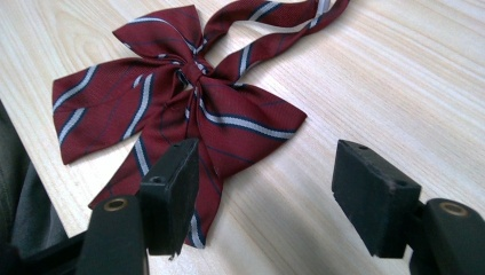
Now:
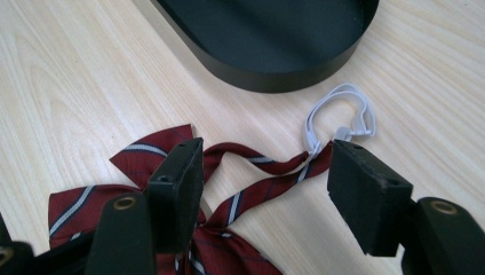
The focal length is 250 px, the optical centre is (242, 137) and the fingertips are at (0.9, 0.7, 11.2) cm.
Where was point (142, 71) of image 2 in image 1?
out of view
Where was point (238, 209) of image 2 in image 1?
[248, 61]
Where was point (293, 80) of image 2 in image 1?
out of view
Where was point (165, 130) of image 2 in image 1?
[166, 10]
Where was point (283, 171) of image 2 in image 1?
[292, 19]
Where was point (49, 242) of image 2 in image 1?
[53, 118]
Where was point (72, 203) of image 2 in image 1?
[77, 82]
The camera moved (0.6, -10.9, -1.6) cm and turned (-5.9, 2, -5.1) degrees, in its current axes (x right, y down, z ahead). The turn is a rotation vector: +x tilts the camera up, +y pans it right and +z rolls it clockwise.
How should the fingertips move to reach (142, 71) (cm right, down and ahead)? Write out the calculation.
Match in image 1: out of view, so can't triangulate
Depth by eye ≈ 20.8 cm
Right of the camera = (x - centre x) × depth / focal length = (142 - 242) × 20.8 / 250 = -8.3 cm
Down from the camera = (y - centre y) × depth / focal length = (71 - 137) × 20.8 / 250 = -5.5 cm
From the fingertips = (right, down, depth) - fingertips = (-8.3, -5.5, 20.8) - (0.9, 0.7, 11.2) = (-9.2, -6.2, 9.6) cm
Would closing now pinch that exact spot? no
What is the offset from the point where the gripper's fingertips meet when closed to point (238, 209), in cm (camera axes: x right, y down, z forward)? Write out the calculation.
Match in image 1: (248, 61)
Lens distortion: small
Without the rotation = (248, 61) rotated by (5.9, -2, 5.1) degrees = (247, 32)
Shift in y = 32 - 209 = -177 px
Pixels from centre = 32 - 137 = -105 px
Depth = (focal length × move down - pixels from centre × move ahead) / shift = (250 × (-10.9) - (-105) × (-1.6)) / (-177) = (-2725 - 168) / (-177) = -2893 / (-177) = 16.3 cm
Right of the camera = (x - centre x) × depth / focal length = (238 - 242) × 16.3 / 250 = -0.3 cm
Down from the camera = (y - centre y) × depth / focal length = (209 - 137) × 16.3 / 250 = 4.7 cm
From the fingertips = (right, down, depth) - fingertips = (-0.3, 4.7, 16.3) - (0.9, 0.7, 11.2) = (-1.2, 4.0, 5.1) cm
Would closing now pinch that exact spot? no
